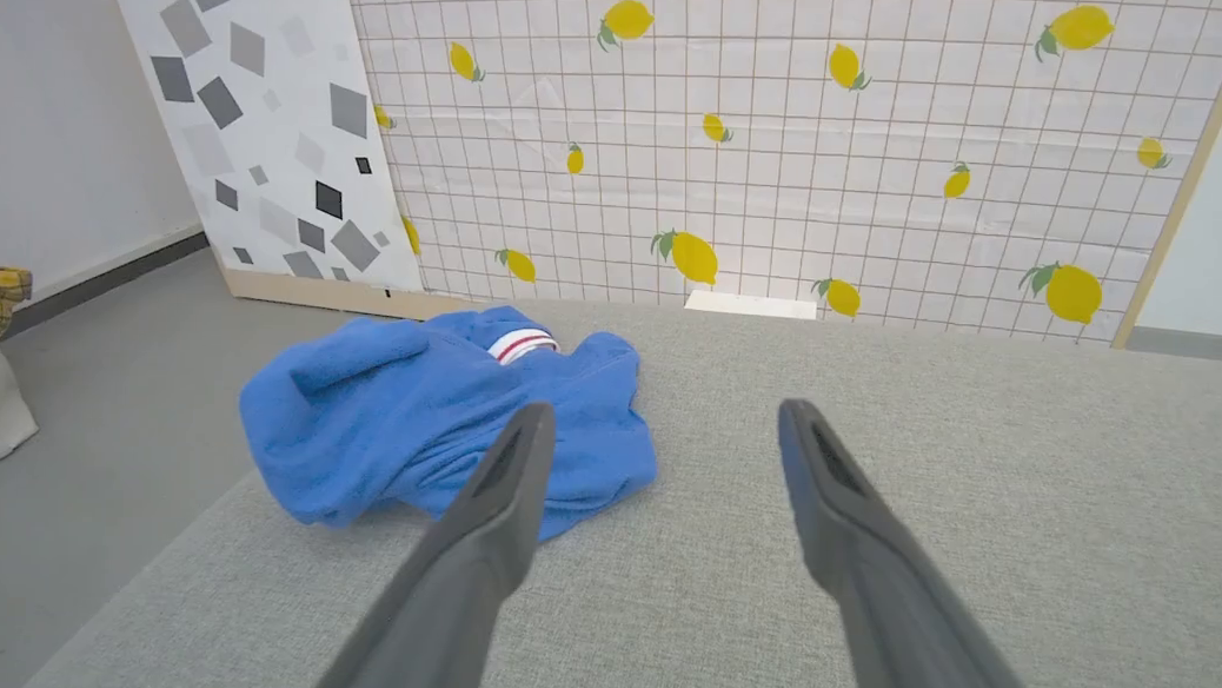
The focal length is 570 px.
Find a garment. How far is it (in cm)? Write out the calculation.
Position in the image: (378, 407)
Endpoints: (243, 423), (644, 423)
Span in the image = 644 - 243 = 401 px
Physical span: about 19.8 cm
Depth = focal length * physical span / span in the image = 570 * 19.8 / 401 = 28.1 cm
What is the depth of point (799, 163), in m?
0.876
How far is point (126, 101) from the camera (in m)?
1.458
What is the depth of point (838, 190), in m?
0.884
